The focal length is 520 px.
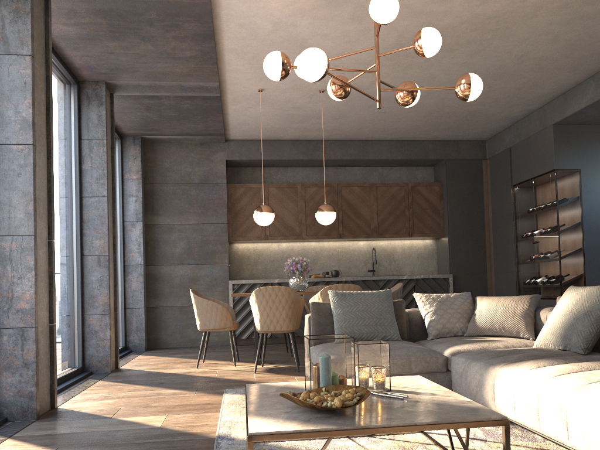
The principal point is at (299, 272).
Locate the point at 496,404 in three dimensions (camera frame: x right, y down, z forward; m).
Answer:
(1.07, 0.72, 2.82)

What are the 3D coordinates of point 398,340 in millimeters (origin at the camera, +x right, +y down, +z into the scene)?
(749, 521, 3947)

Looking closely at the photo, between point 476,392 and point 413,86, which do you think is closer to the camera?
point 476,392

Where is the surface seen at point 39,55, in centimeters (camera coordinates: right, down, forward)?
(-183, -152, 364)

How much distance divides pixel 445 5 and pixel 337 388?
347 cm

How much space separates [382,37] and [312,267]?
4.16 metres

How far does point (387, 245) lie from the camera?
843cm

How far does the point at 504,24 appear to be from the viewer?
4.53 m

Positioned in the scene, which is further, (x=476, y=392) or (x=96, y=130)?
(x=96, y=130)

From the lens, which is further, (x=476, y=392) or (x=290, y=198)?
(x=290, y=198)

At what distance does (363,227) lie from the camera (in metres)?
8.04

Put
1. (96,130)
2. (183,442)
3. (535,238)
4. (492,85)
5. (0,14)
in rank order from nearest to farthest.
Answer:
(183,442), (0,14), (96,130), (492,85), (535,238)

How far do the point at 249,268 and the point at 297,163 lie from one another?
1811 millimetres

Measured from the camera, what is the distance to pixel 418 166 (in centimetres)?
854

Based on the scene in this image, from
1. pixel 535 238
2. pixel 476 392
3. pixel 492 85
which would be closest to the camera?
pixel 476 392

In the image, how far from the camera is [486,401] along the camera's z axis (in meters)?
2.93

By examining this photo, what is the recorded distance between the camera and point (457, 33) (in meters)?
4.67

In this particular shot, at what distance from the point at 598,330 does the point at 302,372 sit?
2.69 m

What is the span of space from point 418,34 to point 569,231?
4.09 meters

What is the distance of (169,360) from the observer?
20.2 ft

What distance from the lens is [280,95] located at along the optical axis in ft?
19.8

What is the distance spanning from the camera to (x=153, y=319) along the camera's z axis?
7495 mm

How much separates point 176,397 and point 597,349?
291 cm
